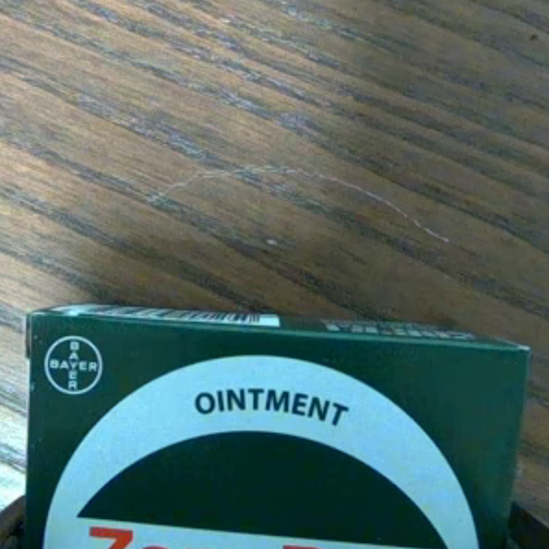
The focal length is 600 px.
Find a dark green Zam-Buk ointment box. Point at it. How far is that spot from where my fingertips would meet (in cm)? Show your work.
Where the fingertips would meet: at (236, 524), depth ≈ 9.5 cm
Dark green Zam-Buk ointment box: at (270, 455), depth ≈ 7.5 cm
Forward = object depth - fingertip depth = 7.5 - 9.5 = -2.0 cm
Right of the fingertips ≈ 0.5 cm
Down from the fingertips ≈ -1.6 cm
Total distance = sqrt(forward^2 + right^2 + down^2) = sqrt((-2.0)^2 + 0.5^2 + (-1.6)^2) = 2.6 cm
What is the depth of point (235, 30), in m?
0.101
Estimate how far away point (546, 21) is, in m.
0.099
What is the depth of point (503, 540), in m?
0.076
